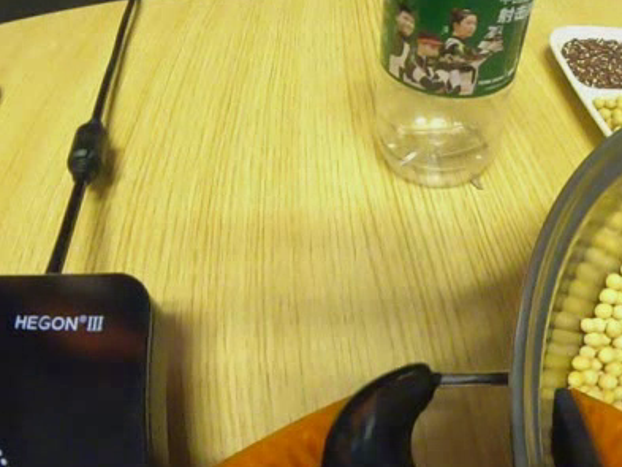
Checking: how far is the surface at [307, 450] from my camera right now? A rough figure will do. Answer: 5 inches
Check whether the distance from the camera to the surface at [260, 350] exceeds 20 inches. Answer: no
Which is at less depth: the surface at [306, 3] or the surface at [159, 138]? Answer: the surface at [159, 138]
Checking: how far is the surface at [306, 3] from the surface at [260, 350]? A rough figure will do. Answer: 12 inches
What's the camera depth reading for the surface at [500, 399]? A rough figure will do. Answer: 7 inches
